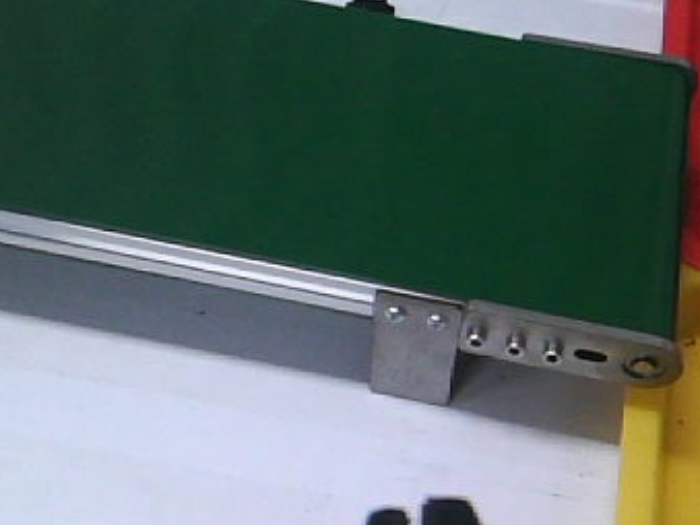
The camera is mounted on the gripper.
Input: How far is the surface at (263,147) from me, looking through this camera?
(a) 41 cm
(b) 86 cm
(c) 371 cm
(d) 179 cm
Output: (a) 41 cm
Input: What's the camera depth reading for the surface at (312,377)?
(a) 92 cm
(b) 43 cm
(c) 20 cm
Output: (b) 43 cm
Input: Along the viewing direction, how far away is the surface at (32,265)?
(a) 29 cm
(b) 46 cm
Output: (b) 46 cm
Input: Depth of the surface at (38,265) from the viewer?
(a) 5 cm
(b) 10 cm
(c) 46 cm
(d) 22 cm
Output: (c) 46 cm
Input: The surface at (38,265) and the surface at (570,360): distance?
(a) 16 cm
(b) 24 cm
(c) 36 cm
(d) 11 cm
Output: (b) 24 cm
